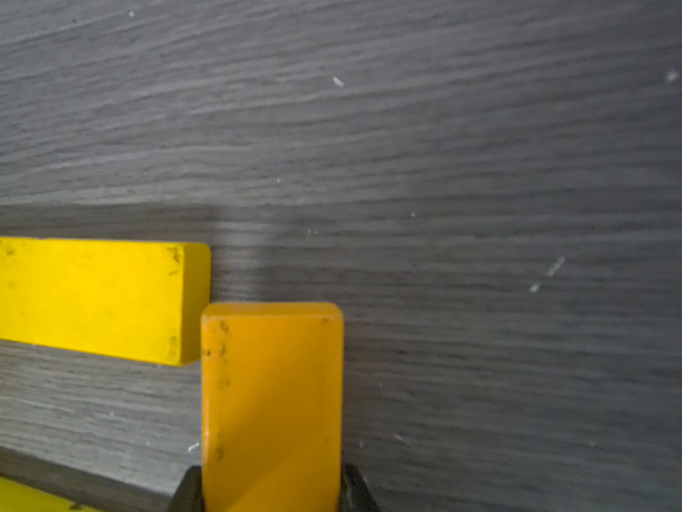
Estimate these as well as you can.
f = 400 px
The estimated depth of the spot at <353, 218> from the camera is 10.2 cm.
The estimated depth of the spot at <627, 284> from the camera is 9.2 cm.
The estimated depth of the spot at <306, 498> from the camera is 7.7 cm.
